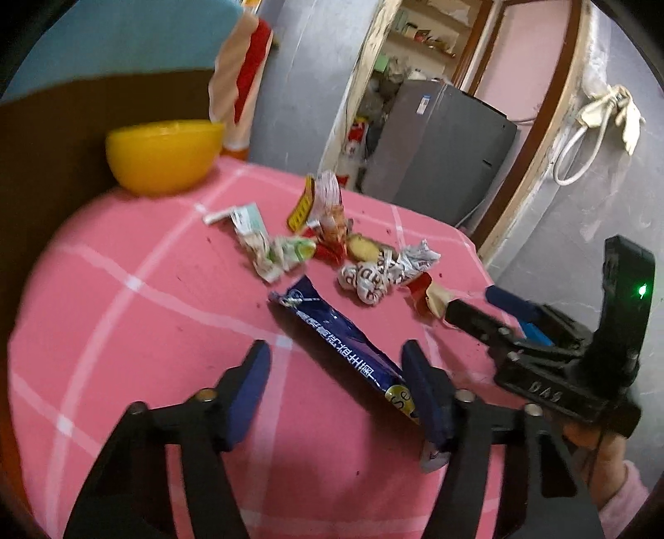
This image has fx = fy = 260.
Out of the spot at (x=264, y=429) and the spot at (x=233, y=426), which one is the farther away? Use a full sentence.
For the spot at (x=264, y=429) versus the spot at (x=233, y=426), the deeper object is the spot at (x=264, y=429).
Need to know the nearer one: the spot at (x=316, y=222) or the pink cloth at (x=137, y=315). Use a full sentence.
Comparing how far the spot at (x=316, y=222) and the pink cloth at (x=137, y=315) are from the camera, the nearer is the pink cloth at (x=137, y=315).
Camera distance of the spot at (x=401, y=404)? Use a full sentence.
In this image, the depth of the spot at (x=401, y=404) is roughly 11 cm.
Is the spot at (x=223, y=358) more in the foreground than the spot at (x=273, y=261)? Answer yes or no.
yes
